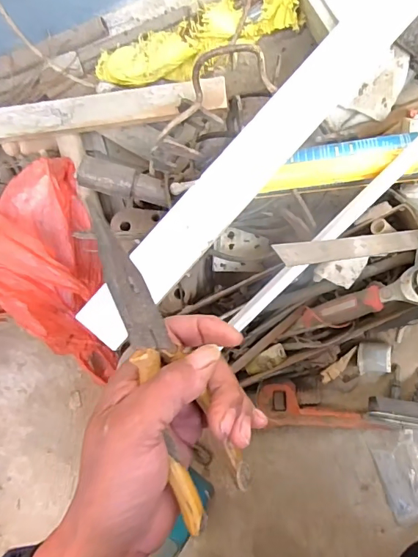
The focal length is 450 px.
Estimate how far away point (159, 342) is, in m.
0.238
